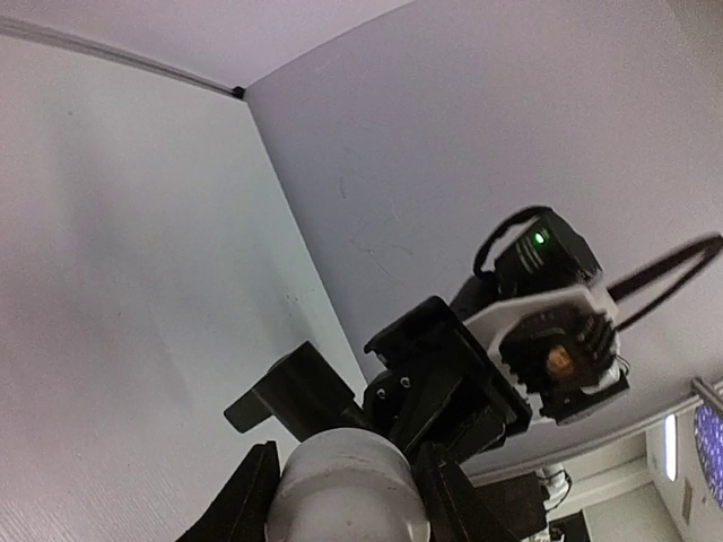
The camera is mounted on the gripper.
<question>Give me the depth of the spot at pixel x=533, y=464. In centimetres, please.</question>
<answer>75.1 cm</answer>
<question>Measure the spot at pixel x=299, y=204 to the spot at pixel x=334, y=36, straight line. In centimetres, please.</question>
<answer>36.6 cm</answer>
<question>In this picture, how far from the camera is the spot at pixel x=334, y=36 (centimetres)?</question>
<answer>70.4 cm</answer>
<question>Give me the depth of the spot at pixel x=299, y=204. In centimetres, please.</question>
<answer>78.3 cm</answer>
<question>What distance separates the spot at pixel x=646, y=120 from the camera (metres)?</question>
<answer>0.572 m</answer>
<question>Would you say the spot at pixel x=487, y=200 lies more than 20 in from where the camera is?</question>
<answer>Yes</answer>
